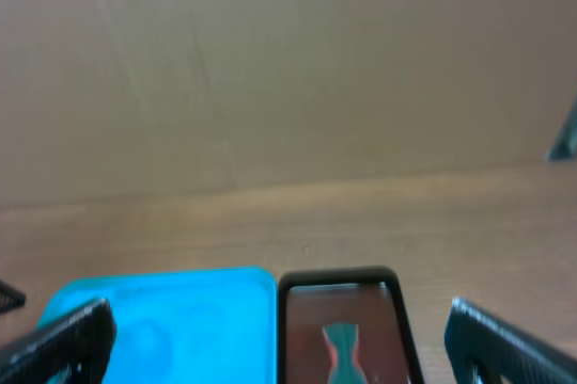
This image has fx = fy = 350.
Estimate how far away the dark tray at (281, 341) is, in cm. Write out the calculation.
Real size ≈ 19.1 cm
Edges: (278, 325), (408, 325)
Size in pixels = 408 − 278 = 130 px
Distance from the camera = focal length × real size ÷ size in pixels = 350 × 19.1 ÷ 130 = 51.4 cm
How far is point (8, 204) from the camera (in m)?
0.867
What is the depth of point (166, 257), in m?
0.677
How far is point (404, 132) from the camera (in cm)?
68.9
